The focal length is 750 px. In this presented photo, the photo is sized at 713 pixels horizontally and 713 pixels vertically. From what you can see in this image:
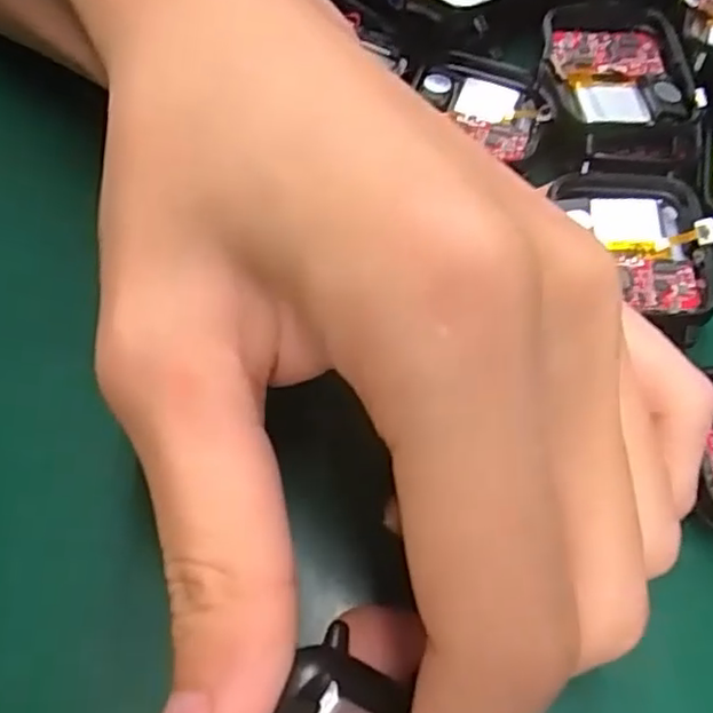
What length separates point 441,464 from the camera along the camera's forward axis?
0.092 metres

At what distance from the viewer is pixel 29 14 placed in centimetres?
17.7

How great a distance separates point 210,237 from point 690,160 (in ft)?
0.445

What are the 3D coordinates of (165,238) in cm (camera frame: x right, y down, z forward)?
(-2.9, -1.8, 11.6)

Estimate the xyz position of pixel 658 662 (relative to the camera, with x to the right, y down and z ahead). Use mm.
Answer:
(196, 198, 477)

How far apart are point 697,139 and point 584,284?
0.109 meters

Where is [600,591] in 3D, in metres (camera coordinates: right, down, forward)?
(0.036, 0.035, 0.109)

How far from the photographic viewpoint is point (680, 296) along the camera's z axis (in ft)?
0.566

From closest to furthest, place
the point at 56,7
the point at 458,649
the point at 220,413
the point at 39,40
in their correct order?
the point at 458,649
the point at 220,413
the point at 56,7
the point at 39,40

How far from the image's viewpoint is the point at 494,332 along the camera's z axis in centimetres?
9.2

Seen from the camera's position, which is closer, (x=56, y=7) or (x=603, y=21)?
(x=56, y=7)

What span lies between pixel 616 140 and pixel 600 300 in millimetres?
97

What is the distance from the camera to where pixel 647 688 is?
0.477 m

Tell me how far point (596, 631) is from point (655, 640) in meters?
0.426

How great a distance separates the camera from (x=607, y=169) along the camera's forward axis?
7.43 inches

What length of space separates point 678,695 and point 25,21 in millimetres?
503

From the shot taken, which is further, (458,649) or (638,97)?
(638,97)

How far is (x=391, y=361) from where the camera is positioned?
0.309 feet

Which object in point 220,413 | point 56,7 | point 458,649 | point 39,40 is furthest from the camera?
point 39,40

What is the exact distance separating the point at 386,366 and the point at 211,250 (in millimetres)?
36

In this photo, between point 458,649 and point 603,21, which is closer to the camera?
point 458,649

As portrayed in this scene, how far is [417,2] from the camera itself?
0.683ft

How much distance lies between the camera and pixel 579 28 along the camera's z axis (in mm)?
204
